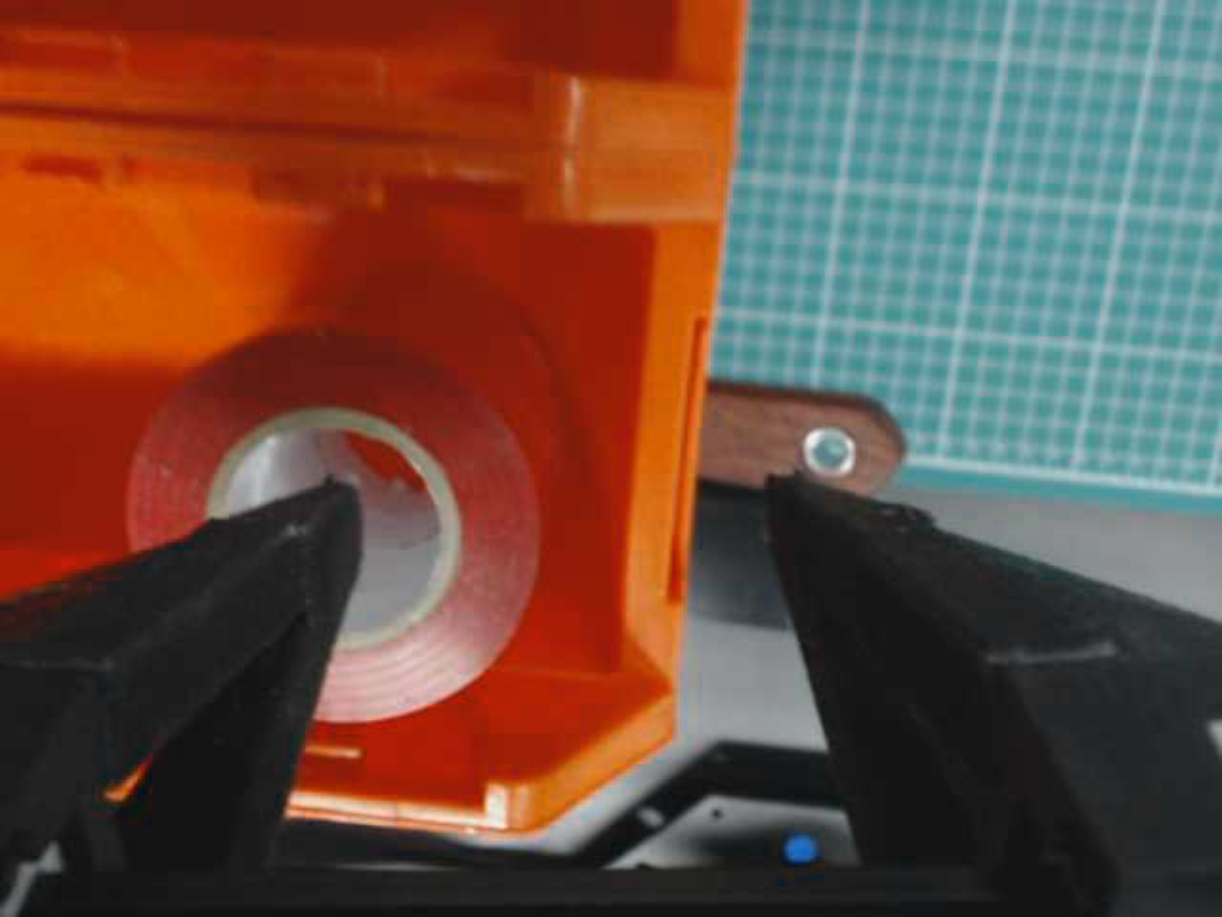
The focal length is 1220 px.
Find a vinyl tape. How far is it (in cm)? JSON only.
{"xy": [264, 419], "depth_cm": 18.0}
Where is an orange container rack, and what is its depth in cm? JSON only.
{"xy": [482, 182], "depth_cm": 17.8}
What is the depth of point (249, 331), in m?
0.250
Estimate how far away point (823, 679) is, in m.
0.149
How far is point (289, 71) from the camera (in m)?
0.171
